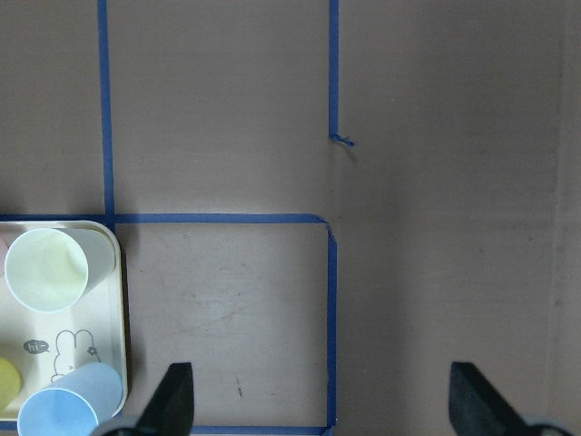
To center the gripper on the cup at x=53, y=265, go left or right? left
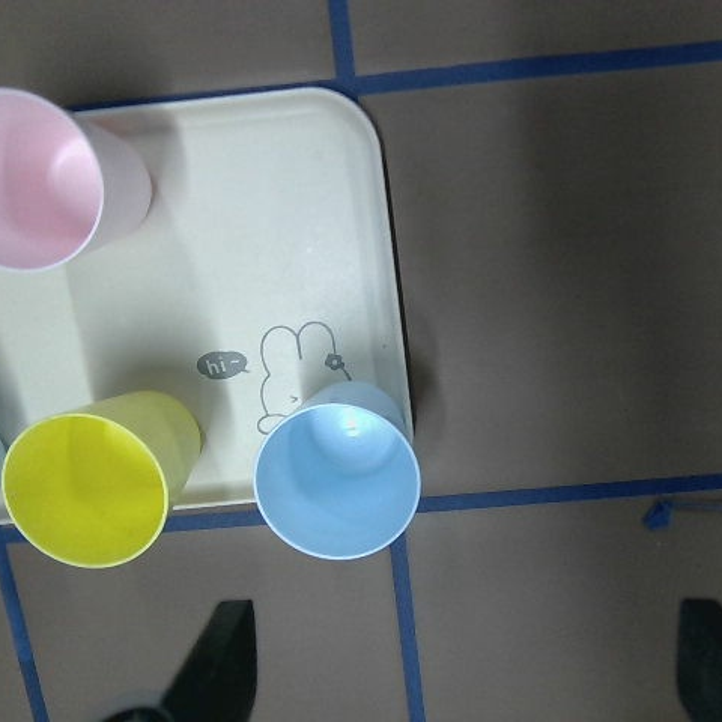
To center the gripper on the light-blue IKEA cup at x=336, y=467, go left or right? left
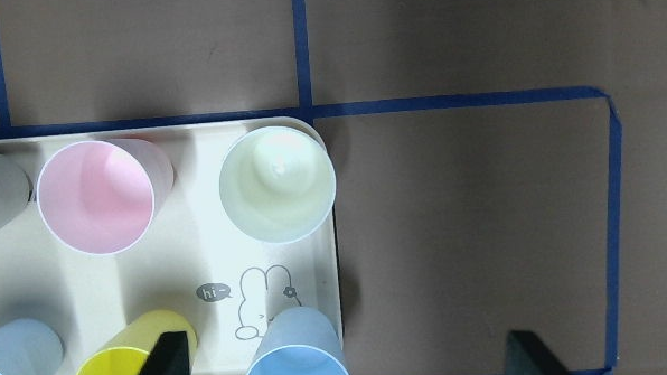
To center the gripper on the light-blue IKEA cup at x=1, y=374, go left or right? left
